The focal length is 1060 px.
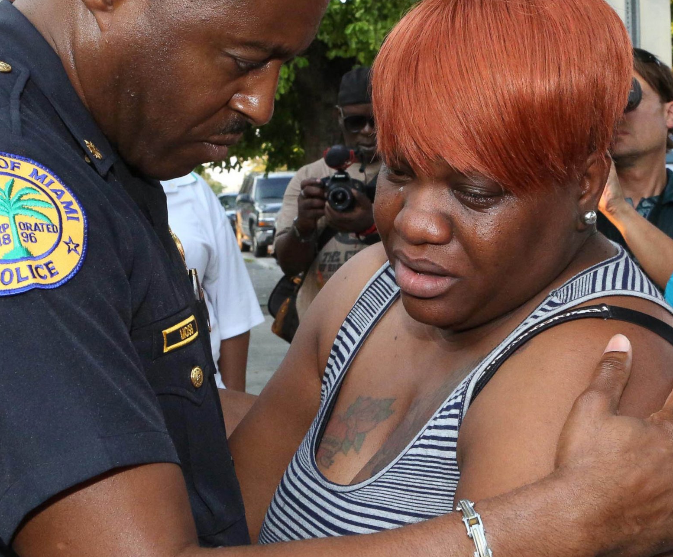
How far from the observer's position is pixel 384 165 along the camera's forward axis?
172cm

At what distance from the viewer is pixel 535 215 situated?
1.59m

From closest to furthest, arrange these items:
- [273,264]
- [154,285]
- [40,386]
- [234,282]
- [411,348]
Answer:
[40,386] < [154,285] < [411,348] < [234,282] < [273,264]

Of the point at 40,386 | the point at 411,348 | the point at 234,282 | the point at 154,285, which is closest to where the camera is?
the point at 40,386

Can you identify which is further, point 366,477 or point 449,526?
point 366,477

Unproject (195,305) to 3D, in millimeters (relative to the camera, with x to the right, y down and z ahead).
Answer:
(-225, 43, 1692)

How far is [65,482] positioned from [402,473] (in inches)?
22.5

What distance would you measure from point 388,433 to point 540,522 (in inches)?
18.4

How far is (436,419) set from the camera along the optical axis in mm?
1573

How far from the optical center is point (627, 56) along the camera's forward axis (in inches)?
61.0

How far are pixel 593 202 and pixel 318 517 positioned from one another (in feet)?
2.15

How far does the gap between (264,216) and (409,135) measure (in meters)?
22.0

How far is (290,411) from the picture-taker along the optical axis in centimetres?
212

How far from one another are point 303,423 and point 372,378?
29 centimetres

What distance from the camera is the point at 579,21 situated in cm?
152

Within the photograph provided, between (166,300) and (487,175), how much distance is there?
1.64ft

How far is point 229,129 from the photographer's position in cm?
171

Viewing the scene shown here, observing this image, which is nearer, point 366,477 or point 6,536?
point 6,536

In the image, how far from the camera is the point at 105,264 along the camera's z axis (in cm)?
131

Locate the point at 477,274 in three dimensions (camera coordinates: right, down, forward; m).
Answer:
(0.21, -0.01, 1.62)

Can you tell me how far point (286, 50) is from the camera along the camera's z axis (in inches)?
64.7

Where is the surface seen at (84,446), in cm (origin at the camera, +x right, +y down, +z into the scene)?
(-28, 19, 119)
